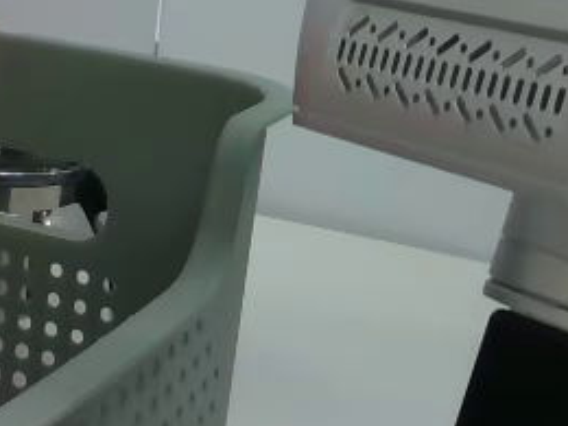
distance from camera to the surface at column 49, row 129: 423mm
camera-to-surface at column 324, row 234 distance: 917mm
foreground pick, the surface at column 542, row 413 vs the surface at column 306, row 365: The surface at column 542, row 413
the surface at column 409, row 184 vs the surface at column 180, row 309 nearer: The surface at column 180, row 309
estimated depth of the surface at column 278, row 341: 713mm
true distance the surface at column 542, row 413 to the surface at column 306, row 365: 371mm
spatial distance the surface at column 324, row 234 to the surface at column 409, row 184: 69mm
